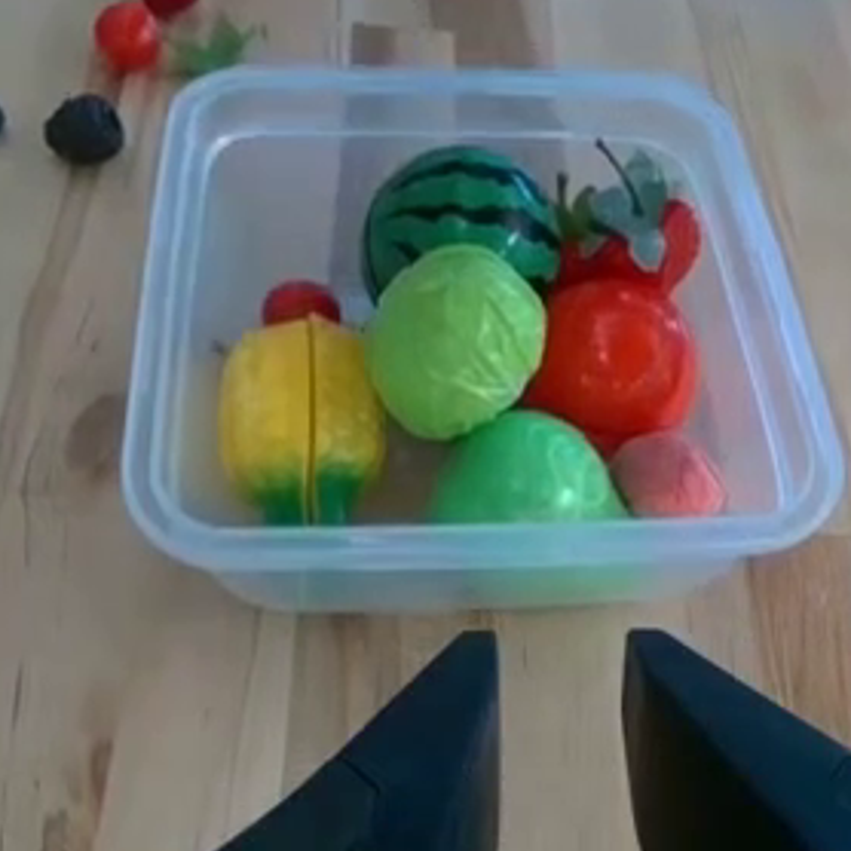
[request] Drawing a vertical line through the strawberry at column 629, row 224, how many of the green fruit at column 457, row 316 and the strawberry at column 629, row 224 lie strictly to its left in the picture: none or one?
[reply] one
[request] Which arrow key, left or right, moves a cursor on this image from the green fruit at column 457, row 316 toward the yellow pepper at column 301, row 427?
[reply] left
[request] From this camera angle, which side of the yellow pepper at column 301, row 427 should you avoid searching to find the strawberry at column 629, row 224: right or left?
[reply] left
